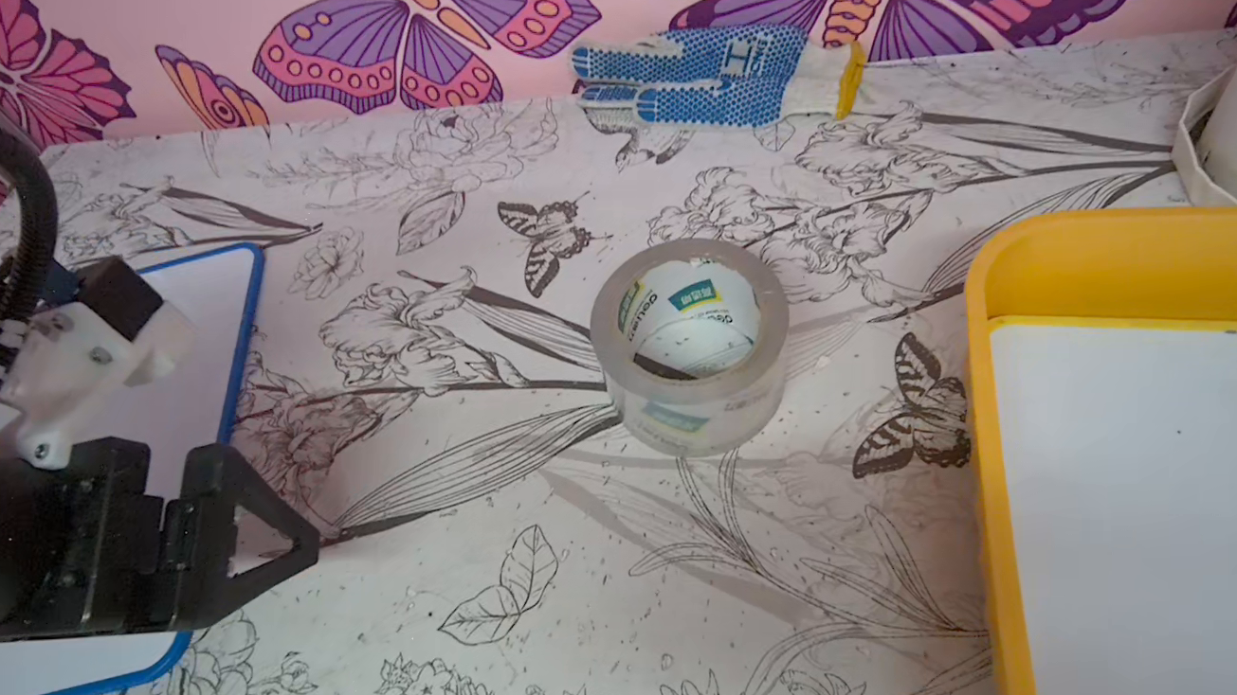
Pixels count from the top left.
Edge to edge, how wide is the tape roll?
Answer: 3.8 in
